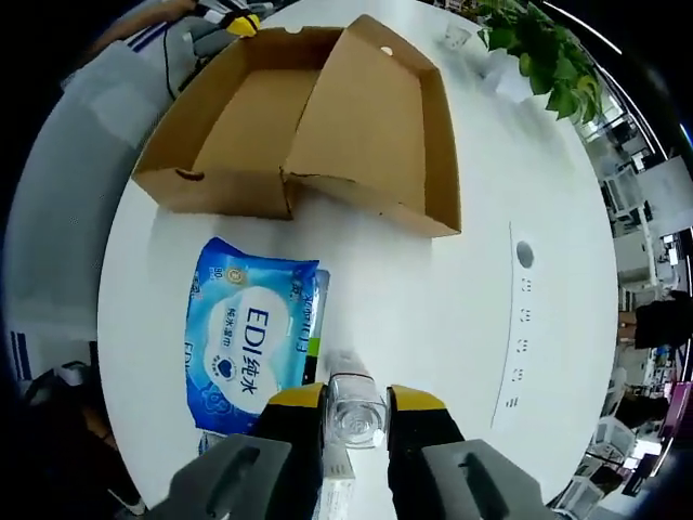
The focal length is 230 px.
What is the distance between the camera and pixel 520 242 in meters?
0.268

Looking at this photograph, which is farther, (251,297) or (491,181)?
(491,181)

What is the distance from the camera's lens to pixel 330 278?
21.7cm

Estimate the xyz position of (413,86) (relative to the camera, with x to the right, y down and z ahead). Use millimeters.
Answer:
(85, -288, 246)

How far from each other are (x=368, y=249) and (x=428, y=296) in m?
0.079

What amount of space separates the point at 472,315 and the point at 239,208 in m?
0.272

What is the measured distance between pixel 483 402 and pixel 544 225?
0.985 feet

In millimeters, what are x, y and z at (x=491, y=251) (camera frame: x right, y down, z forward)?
(172, -34, 255)

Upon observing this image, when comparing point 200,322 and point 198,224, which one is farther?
point 198,224

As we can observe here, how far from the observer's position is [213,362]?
0.526 feet

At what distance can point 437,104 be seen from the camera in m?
0.228

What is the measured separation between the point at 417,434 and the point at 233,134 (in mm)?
329

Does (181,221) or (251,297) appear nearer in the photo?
(251,297)

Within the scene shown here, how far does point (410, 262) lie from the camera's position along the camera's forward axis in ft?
0.765

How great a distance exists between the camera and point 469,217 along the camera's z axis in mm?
255

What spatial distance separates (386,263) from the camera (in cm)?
22.8

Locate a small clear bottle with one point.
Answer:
[355,413]

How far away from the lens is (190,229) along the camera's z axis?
198 millimetres
